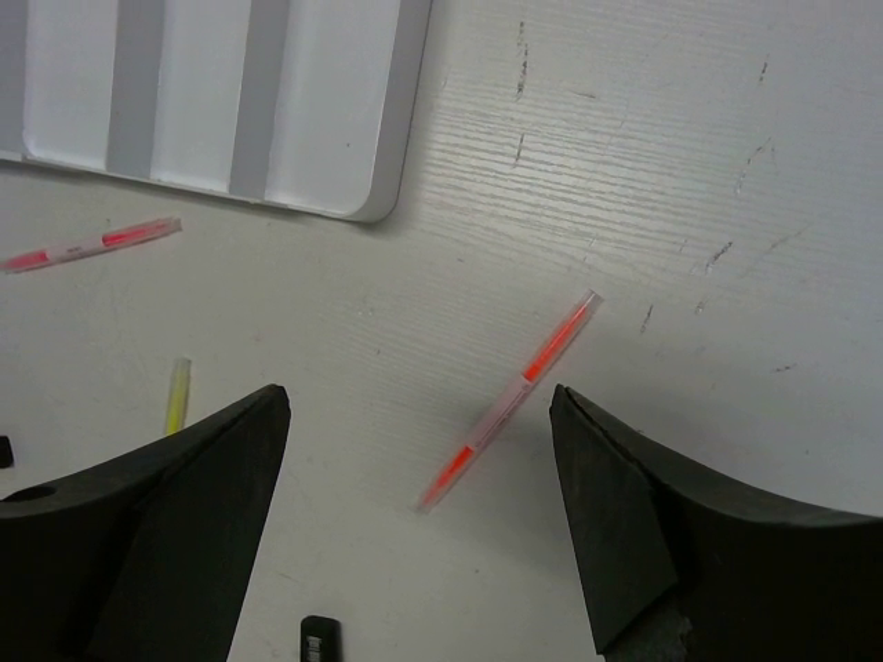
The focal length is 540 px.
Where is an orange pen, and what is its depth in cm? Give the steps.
Position in the image: (522, 389)
Opposite edges: (420, 511), (597, 295)
Size in pixels = √((597 - 420)² + (511 - 295)²) = 279 px
Actual size ≈ 15.3 cm
Depth = focal length × actual size / size in pixels = 540 × 15.3 / 279 = 29.6 cm
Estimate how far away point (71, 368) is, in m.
0.366
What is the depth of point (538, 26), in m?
0.257
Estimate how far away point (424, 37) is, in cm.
27.1
